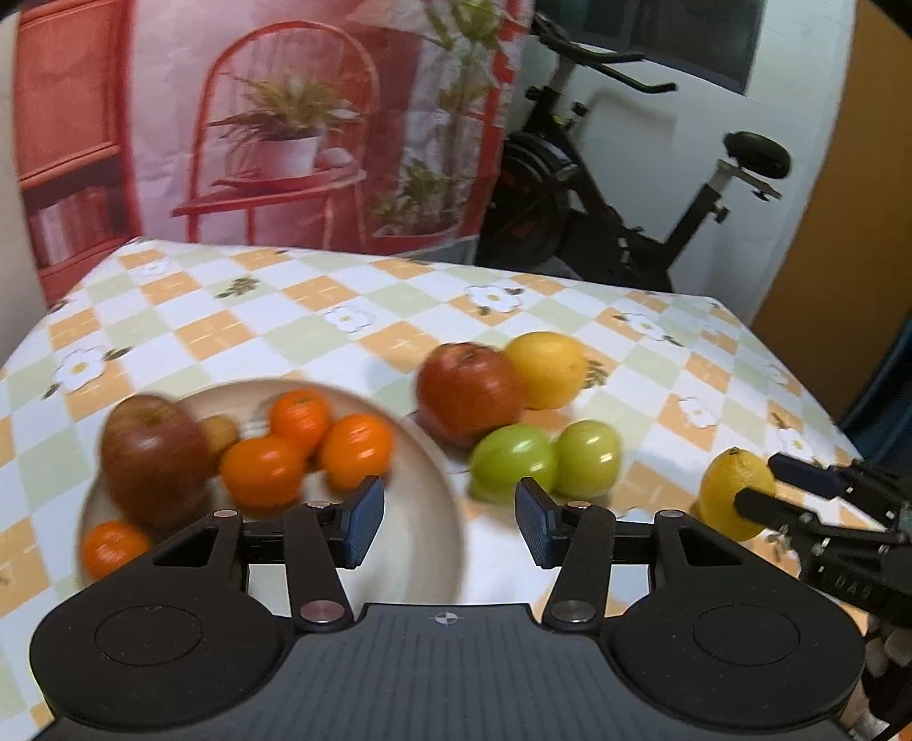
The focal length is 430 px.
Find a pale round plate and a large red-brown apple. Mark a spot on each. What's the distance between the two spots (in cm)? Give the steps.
Pale round plate: at (413, 564), depth ≈ 19.6 cm
Large red-brown apple: at (470, 392), depth ≈ 23.9 cm
Gap in the image plane ≈ 8.9 cm
Depth gap = 23.9 − 19.6 = 4.3 cm
Distance = √(gap in the image plane² + depth gap²) = √(8.9² + 4.3²) = 9.9 cm
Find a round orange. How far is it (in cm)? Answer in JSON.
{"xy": [261, 472], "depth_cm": 18.6}
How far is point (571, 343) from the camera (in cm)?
28.3
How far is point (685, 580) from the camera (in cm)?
6.2
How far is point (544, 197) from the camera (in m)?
1.22
